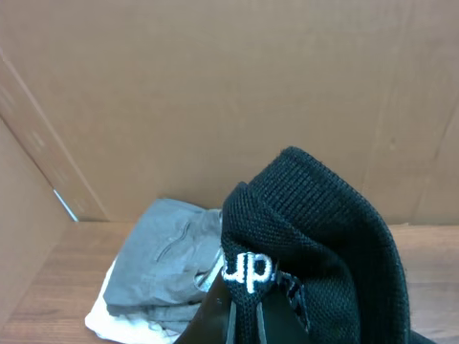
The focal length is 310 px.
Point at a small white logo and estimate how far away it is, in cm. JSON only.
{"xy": [261, 278], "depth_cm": 8.2}
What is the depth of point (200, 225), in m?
0.660
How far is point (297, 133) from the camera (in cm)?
62.2
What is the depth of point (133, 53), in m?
0.533
